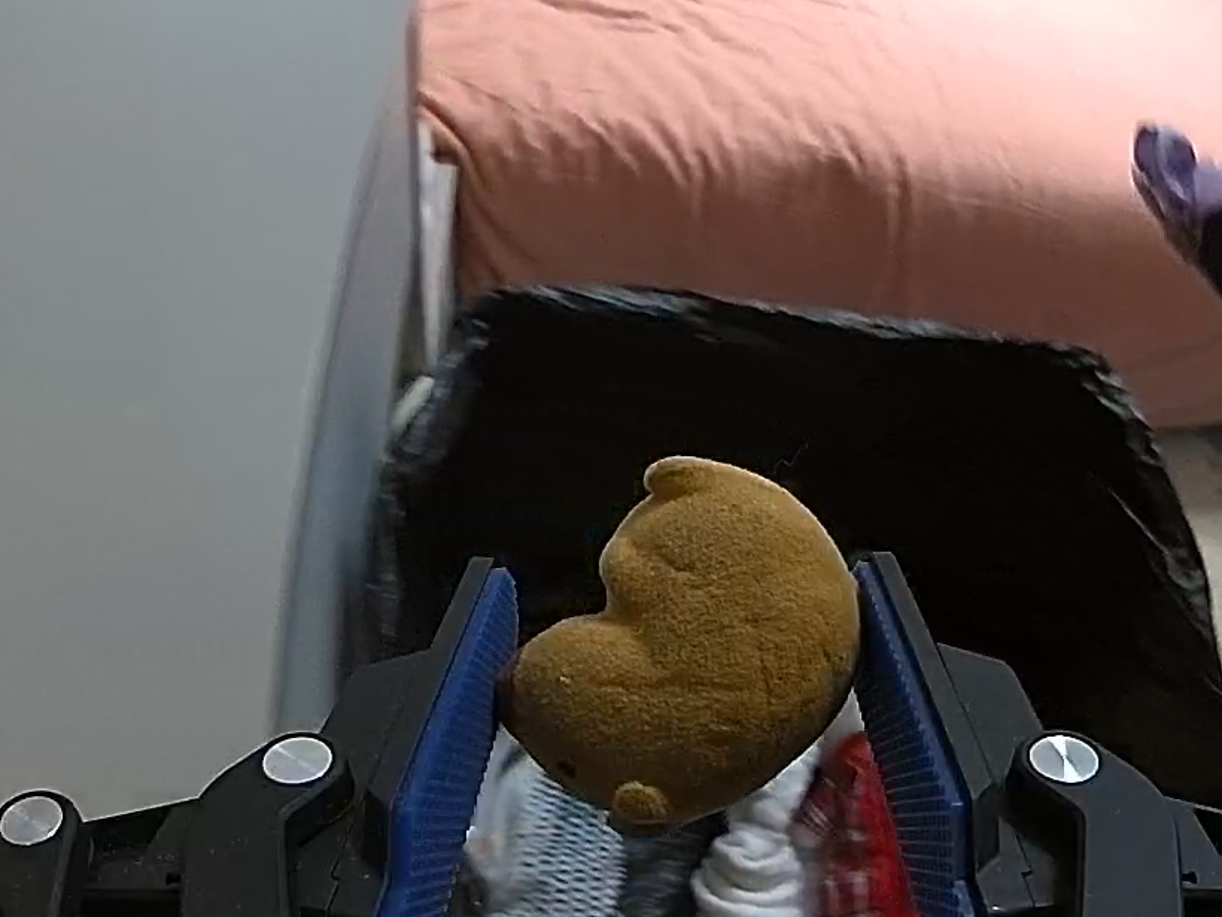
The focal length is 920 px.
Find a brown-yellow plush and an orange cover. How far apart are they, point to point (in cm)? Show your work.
Brown-yellow plush: pixel (668, 706), depth: about 9.8 cm
Orange cover: pixel (719, 73), depth: about 94.9 cm
Difference in the image plane: about 36.6 cm
Depth difference = 94.9 - 9.8 = 85.1 cm
Distance = sqrt(difference in the image plane^2 + depth difference^2) = sqrt(36.6^2 + 85.1^2) = 92.6 cm
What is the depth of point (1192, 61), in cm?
122.3
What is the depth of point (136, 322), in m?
0.255
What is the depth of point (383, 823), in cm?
7.1
